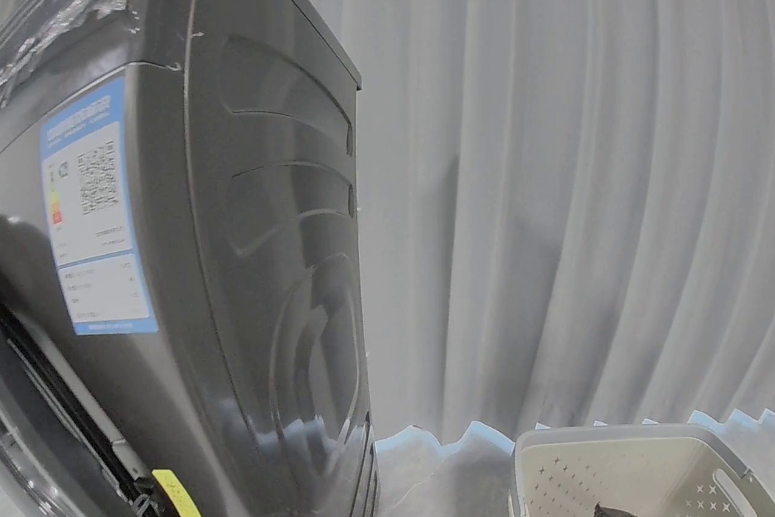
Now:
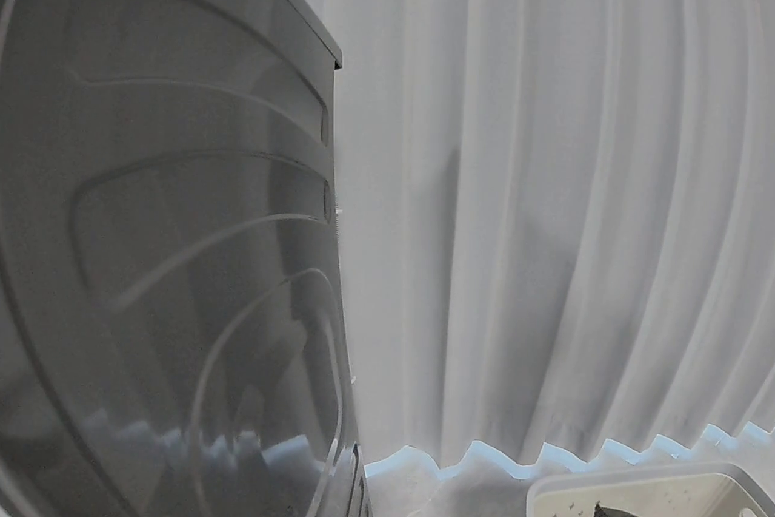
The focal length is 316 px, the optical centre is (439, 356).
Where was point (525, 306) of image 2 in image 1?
[518, 295]
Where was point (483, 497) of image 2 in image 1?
[481, 471]
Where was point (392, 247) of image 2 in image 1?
[400, 242]
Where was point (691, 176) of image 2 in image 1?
[669, 177]
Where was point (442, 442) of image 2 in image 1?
[444, 420]
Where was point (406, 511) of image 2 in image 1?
[411, 484]
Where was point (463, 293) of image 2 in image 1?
[462, 282]
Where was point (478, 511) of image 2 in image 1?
[476, 484]
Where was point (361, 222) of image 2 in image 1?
[373, 220]
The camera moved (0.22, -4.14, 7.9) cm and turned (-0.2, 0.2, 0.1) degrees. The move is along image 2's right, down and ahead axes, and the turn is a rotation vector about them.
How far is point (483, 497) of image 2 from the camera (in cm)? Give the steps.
In image 1: (481, 471)
Lens distortion: too large to triangulate
Depth ≈ 73.6 cm
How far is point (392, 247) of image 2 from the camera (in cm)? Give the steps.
In image 1: (400, 242)
Lens distortion: small
With the camera's turn undone = (400, 242) rotated by (0.2, -0.2, -0.1) degrees = (399, 241)
Disparity in x = 399 - 392 = 7 px, too small to triangulate
Depth ≈ 58.5 cm
